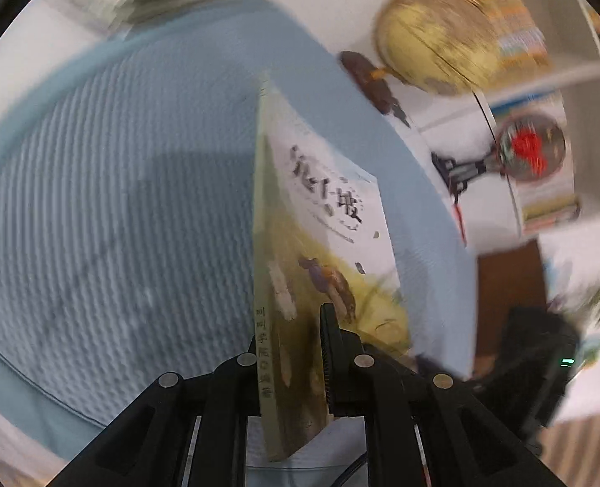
distance from camera to pixel [393, 43] (centimetres):
26
pixel [457, 184] distance from viewpoint (centimetres):
56
straight-line distance the white table at [467, 141] to the pale blue textured mat at [119, 195] (centimetres):
65
more distant of the white table at [467, 141] / the thin picture book at [329, 199]:
white table
